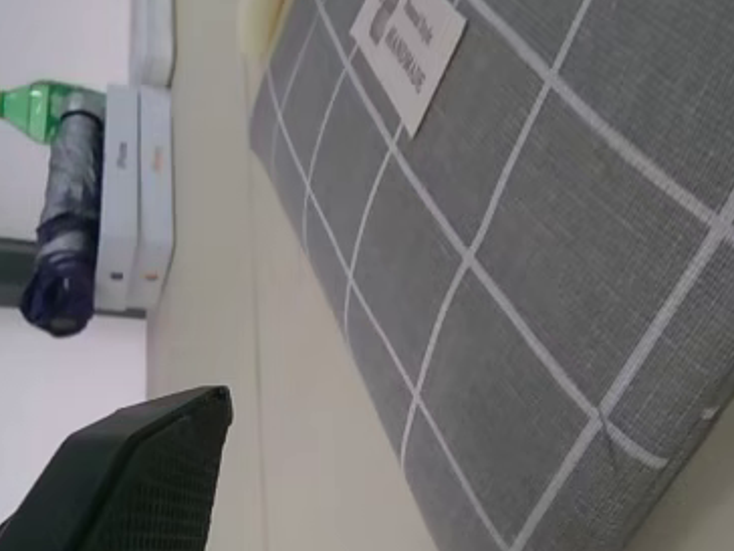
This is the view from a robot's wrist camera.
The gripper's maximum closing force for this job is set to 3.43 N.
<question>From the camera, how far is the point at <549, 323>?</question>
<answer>Approximately 5.0 in.</answer>
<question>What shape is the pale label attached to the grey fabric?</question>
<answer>The label is rectangular.</answer>
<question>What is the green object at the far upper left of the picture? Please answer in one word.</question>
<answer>Bottle</answer>
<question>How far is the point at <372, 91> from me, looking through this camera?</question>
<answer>8.0 in or so.</answer>
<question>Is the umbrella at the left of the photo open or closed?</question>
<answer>The umbrella is closed and rolled up.</answer>
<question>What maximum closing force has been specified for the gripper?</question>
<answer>3.43 N</answer>
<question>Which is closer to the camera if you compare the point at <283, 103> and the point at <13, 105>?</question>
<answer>The point at <283, 103>.</answer>
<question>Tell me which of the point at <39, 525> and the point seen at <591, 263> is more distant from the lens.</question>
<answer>That's the point seen at <591, 263>.</answer>
